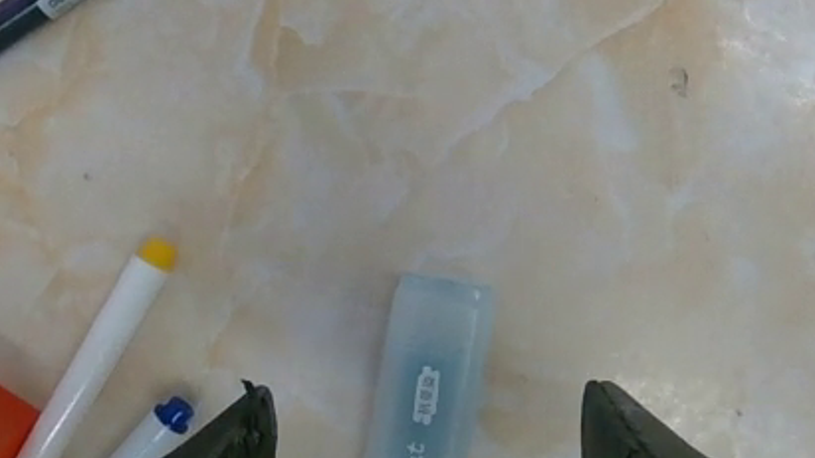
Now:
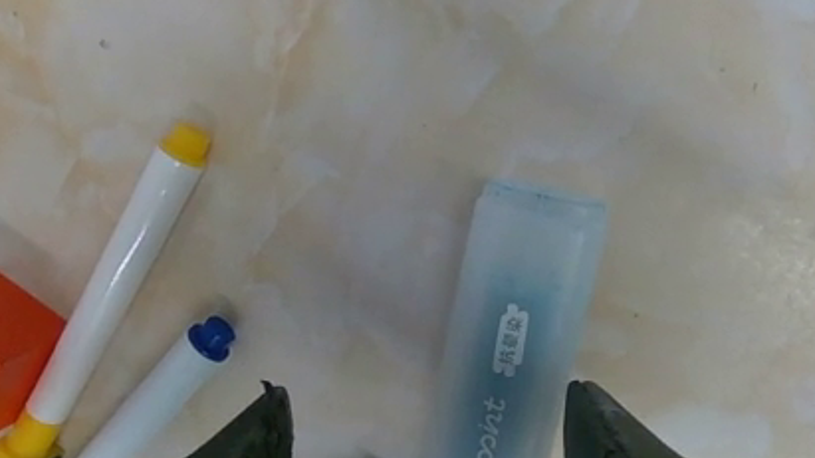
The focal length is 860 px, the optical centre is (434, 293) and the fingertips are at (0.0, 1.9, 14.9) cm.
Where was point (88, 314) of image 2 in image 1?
[67, 396]
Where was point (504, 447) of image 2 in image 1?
out of view
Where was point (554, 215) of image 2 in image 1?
[455, 296]
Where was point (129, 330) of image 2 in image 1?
[99, 413]
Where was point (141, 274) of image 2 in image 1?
[114, 362]
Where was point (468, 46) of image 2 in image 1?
[384, 175]
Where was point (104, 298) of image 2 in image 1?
[83, 381]
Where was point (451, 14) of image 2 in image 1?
[370, 152]
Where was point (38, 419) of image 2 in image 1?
out of view
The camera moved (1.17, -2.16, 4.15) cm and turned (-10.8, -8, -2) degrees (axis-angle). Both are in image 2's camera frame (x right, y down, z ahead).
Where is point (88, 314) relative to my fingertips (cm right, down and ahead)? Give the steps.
Same point in image 1: (67, 396)
Lens distortion: small
Without the rotation = (67, 396) rotated by (10.8, 8, 2) degrees = (203, 222)
Shift in x = 203 - 88 = 115 px
Pixels from centre = 203 - 434 = -231 px
Depth = (focal length * move right - pixels from centre * move ahead) / shift = (860 * 1.17 - (-231) * 4.15) / 115 = (1006.2 - (-958.65)) / 115 = 1964.85 / 115 = 17.1 cm
Right of the camera = (x - centre x) * depth / focal length = (88 - 434) * 17.1 / 860 = -6.9 cm
Down from the camera = (y - centre y) * depth / focal length = (314 - 293) * 17.1 / 860 = 0.4 cm
From the fingertips = (right, down, depth) - fingertips = (-6.9, 0.4, 17.1) - (0.0, 1.9, 14.9) = (-6.9, -1.5, 2.2) cm
Is that point where the fingertips would close? no
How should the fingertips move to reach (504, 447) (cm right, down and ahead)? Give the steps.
Same point in image 1: out of view, so can't triangulate
Depth ~ 15.8 cm
Right of the camera = (x - centre x) * depth / focal length = (504 - 434) * 15.8 / 860 = 1.3 cm
Down from the camera = (y - centre y) * depth / focal length = (447 - 293) * 15.8 / 860 = 2.8 cm
From the fingertips = (right, down, depth) - fingertips = (1.3, 2.8, 15.8) - (0.0, 1.9, 14.9) = (1.3, 0.9, 0.9) cm
Is that point where the fingertips would close? maybe
